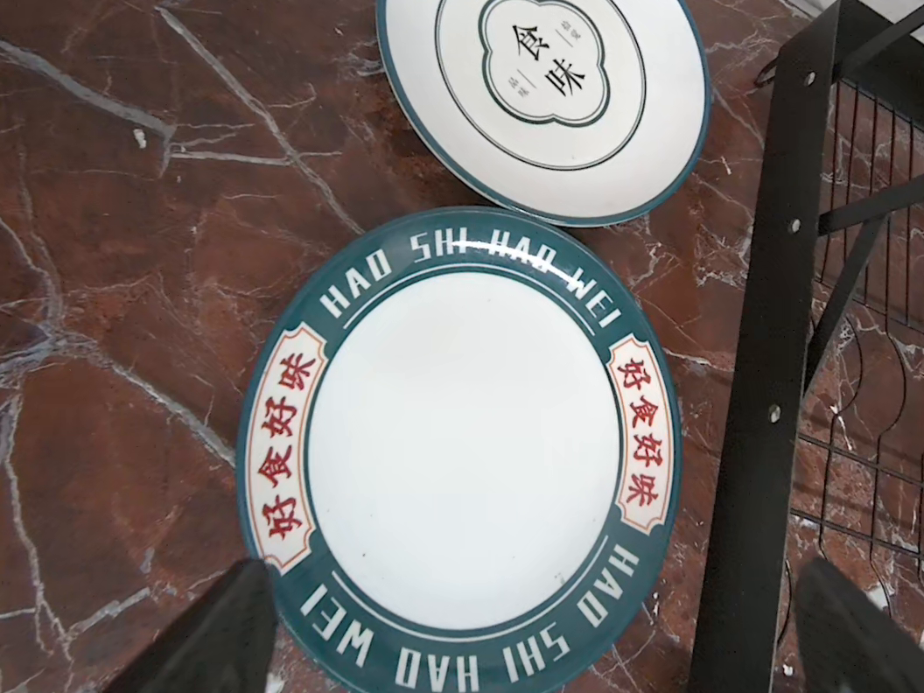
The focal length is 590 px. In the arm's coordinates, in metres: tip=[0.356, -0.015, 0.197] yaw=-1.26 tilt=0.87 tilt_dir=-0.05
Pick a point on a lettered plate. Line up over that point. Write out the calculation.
Lettered plate: at (459, 450)
Going straight down, the gripper lands at: (381, 520)
Gap right in the picture ≈ 0.033 m
Gap up in the picture ≈ 0.027 m
Picture right, in the arm's axes = (cos(yaw), sin(yaw)) = (cos(-1.26), sin(-1.26)) = (0.306, -0.952)
Picture up, in the arm's axes = (-sin(yaw), cos(yaw)) = (0.952, 0.306)
Move = gap right * picture right + gap up * picture up = 0.033 * (0.306, -0.952) + 0.027 * (0.952, 0.306) = (0.036, -0.023) m
Goal = tip + move = (0.356, -0.015) + (0.036, -0.023) = (0.392, -0.038) m
Length of the move = sqrt(0.036^2 + (-0.023)^2) = 0.043 m
Already lined up (within 0.02 m)? 0.043 >= 0.02, so no
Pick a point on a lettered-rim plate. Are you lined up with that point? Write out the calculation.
Lettered-rim plate: at (488, 668)
Going straight down, the gripper lands at: (381, 520)
Gap right in the picture ≈ 0.046 m
Gap up in the picture ≈ -0.054 m
Picture right, in the arm's axes = (cos(yaw), sin(yaw)) = (cos(-1.26), sin(-1.26)) = (0.306, -0.952)
Picture up, in the arm's axes = (-sin(yaw), cos(yaw)) = (0.952, 0.306)
Move = gap right * picture right + gap up * picture up = 0.046 * (0.306, -0.952) + (-0.054) * (0.952, 0.306) = (-0.037, -0.060) m
Goal = tip + move = (0.356, -0.015) + (-0.037, -0.060) = (0.319, -0.075) m
Length of the move = sqrt((-0.037)^2 + (-0.060)^2) = 0.070 m
Lined up (within 0.02 m)? 0.070 >= 0.02, so no
